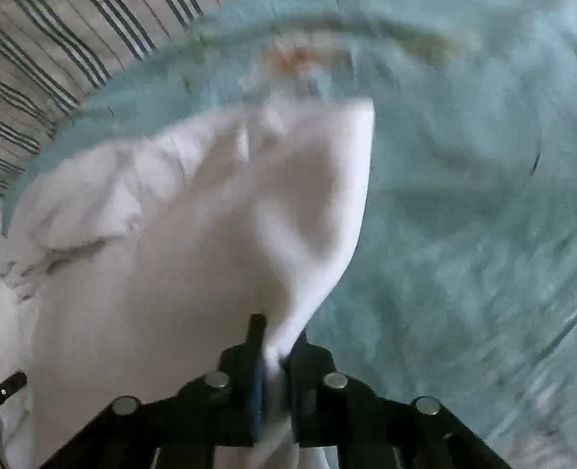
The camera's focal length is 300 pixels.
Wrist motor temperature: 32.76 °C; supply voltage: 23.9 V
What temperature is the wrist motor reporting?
The wrist motor is reporting 32.76 °C.
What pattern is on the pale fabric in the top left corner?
Striped
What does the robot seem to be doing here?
Handling or folding cloth
Kindly provide the distance between the teal bedcover at 496,217 and the spot at 372,114. Round it.
~9 cm
The teal bedcover at 496,217 and the white garment at 204,227: which of them is farther from the lens?
the white garment
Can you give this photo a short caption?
Gripper pinching white fabric over a teal cover
